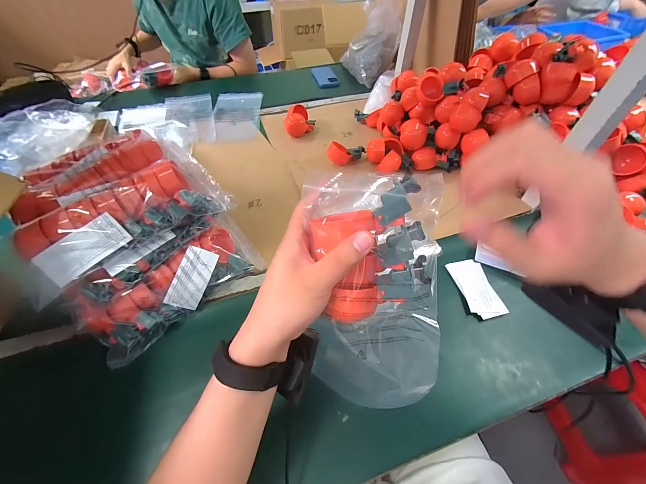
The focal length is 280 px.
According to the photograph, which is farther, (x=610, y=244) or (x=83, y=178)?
(x=83, y=178)

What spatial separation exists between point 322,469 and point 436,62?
3.618ft

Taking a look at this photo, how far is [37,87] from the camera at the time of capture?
0.807 m

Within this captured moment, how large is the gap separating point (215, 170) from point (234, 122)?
0.837 feet

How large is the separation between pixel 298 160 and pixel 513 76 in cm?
52.6

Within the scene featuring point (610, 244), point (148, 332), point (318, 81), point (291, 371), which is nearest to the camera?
point (610, 244)

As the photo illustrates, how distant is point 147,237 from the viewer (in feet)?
1.362

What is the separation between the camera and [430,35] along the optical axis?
2.931 feet

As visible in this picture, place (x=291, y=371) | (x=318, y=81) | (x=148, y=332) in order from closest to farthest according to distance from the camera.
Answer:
1. (x=291, y=371)
2. (x=148, y=332)
3. (x=318, y=81)

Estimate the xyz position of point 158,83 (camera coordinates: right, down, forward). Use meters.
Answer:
(-0.598, -0.576, 1.011)

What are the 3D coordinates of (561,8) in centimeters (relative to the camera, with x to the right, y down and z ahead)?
(131.1, -128.4, 153.2)

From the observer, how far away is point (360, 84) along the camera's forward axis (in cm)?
104.4

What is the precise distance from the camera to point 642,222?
1.771ft

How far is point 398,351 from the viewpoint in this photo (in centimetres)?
28.5

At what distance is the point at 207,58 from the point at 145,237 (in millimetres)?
1101

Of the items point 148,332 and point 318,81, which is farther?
point 318,81

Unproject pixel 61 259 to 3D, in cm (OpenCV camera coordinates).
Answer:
(-33.9, 2.2, 36.1)

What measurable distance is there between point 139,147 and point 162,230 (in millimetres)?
165

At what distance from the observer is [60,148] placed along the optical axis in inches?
27.69

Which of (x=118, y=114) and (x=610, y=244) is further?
(x=118, y=114)

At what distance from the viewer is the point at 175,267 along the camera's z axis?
17.47 inches

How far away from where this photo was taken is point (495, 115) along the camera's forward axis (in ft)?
2.054

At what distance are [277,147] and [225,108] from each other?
0.973 feet
